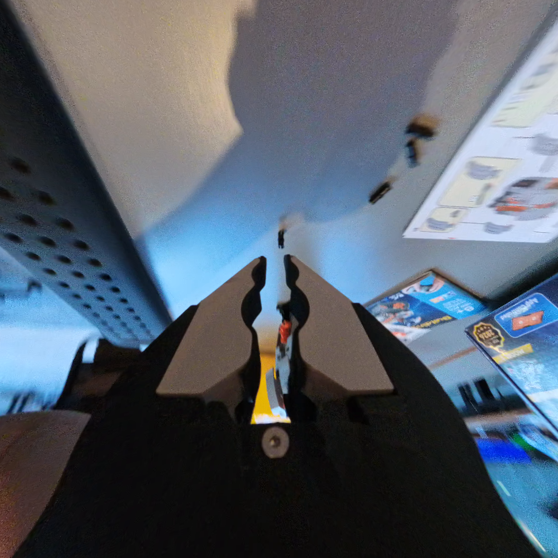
How far is the spot at x=381, y=194 from me, looking through this camera?
Answer:
6.5 in
Of the spot at x=297, y=514 and the spot at x=434, y=329, which has the smaller depth?
Answer:
the spot at x=297, y=514
Find the depth of the spot at x=524, y=481.
Answer:
108.3 in
Now determine: the spot at x=453, y=367 or the spot at x=34, y=392, which is farther from the camera?
Answer:
the spot at x=34, y=392
Say the depth of the spot at x=94, y=217.
Answer:
6.6 in
